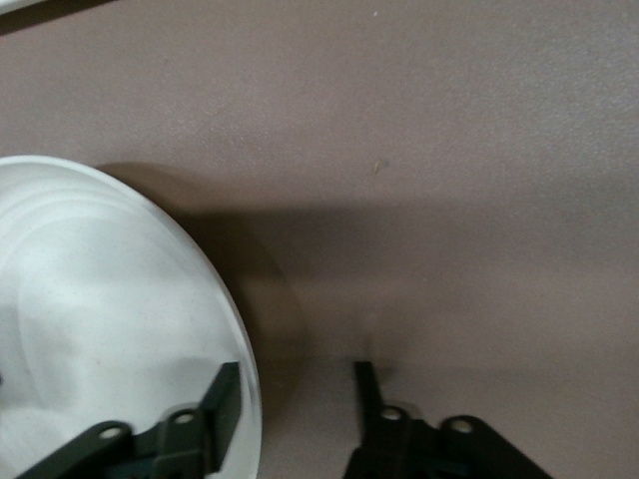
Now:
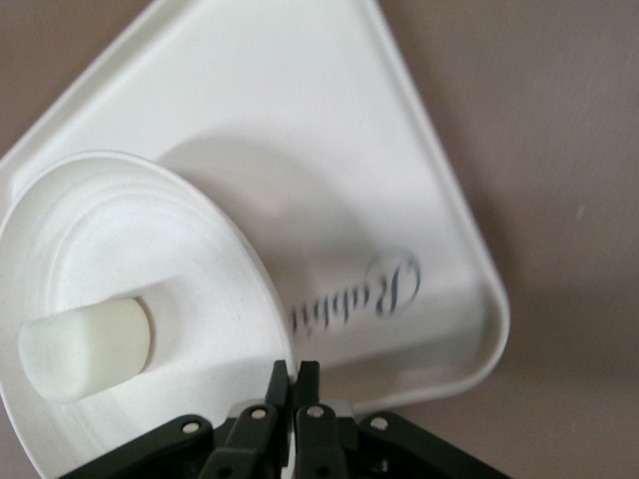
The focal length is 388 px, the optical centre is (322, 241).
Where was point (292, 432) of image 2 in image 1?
on the gripper
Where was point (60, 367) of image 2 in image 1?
out of view
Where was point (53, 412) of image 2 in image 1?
out of view
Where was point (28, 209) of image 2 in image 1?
out of view
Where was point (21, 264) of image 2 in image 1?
out of view
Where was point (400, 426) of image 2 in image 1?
on the gripper
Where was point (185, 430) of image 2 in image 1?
on the gripper
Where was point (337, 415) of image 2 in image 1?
on the gripper
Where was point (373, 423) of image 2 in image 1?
on the gripper
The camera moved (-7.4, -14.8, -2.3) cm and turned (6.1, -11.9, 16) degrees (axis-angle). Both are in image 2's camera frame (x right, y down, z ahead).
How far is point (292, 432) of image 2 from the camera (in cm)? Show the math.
Same point in image 1: it moves with the camera, so can't triangulate
Depth by eye: about 13.3 cm
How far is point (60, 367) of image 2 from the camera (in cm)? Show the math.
Same point in image 1: out of view, so can't triangulate
Depth by eye: about 18.4 cm
